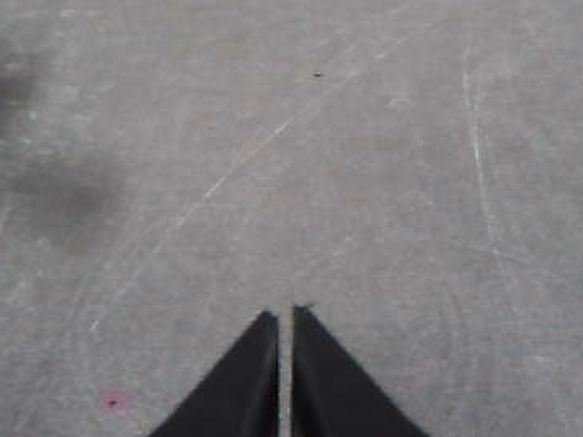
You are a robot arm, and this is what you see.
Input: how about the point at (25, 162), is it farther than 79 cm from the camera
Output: no
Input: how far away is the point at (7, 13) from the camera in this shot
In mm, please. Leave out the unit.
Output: 498
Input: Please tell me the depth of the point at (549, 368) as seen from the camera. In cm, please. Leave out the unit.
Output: 27.5
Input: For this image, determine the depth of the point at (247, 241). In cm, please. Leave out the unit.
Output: 32.3
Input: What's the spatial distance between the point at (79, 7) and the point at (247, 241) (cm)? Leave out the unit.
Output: 28.5
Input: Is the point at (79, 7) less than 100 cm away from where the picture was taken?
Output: yes
